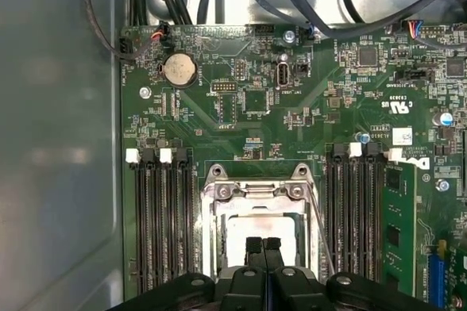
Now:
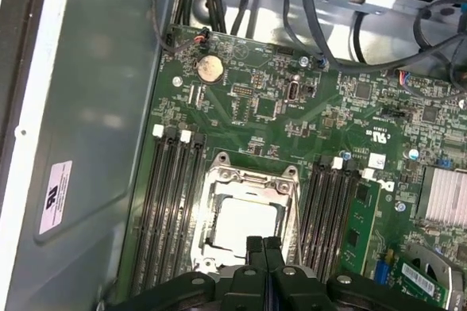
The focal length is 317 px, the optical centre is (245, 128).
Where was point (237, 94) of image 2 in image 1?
[218, 92]
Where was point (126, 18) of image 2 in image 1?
[44, 25]
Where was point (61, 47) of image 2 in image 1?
out of view
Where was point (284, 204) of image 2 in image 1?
[301, 211]
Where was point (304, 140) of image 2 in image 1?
[309, 129]
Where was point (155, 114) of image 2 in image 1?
[128, 137]
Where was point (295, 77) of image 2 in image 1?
[283, 57]
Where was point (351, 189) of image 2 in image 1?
[378, 176]
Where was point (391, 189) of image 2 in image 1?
[426, 166]
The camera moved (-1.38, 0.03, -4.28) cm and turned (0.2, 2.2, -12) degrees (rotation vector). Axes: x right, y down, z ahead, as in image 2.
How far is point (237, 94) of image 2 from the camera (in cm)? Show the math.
In image 1: (218, 92)
Lens distortion: small
Without the rotation = (218, 92) rotated by (-0.2, -2.2, 12) degrees = (214, 87)
Disparity in x = 214 - 237 = -23 px
Pixels from centre = 214 - 245 = -31 px
Depth = (focal length · move right - pixels from centre · move ahead) / disparity = (317 · (-1.38) - (-31) · (-4.28)) / (-23) = (-437.46 - 132.68) / (-23) = -570.14 / (-23) = 24.8 cm
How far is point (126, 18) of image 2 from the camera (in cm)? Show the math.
In image 1: (44, 25)
Lens distortion: small
Without the rotation = (44, 25) rotated by (-0.2, -2.2, 12) degrees = (53, -18)
Disparity in x = 53 - 126 = -73 px
Pixels from centre = 53 - 245 = -192 px
Depth = (focal length · move right - pixels from centre · move ahead) / disparity = (317 · (-1.38) - (-192) · (-4.28)) / (-73) = (-437.46 - 821.76) / (-73) = -1259.22 / (-73) = 17.2 cm
